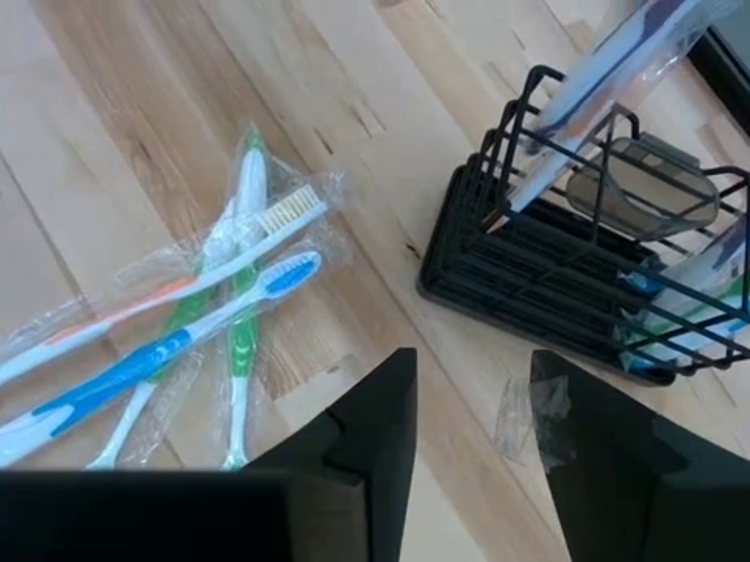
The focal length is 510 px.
1. If this photo were flipped top-to-bottom, on which side of centre would the holder seen at 546,273 be: left or right?
right
2. To get farther from the toothbrush seen at 63,412, which way should the gripper slide sideways in the camera's view, left or right?
right
3. If one arm comes in from the left edge of the photo and another from the right, which arm is farther from the holder seen at 546,273, right or left?
left
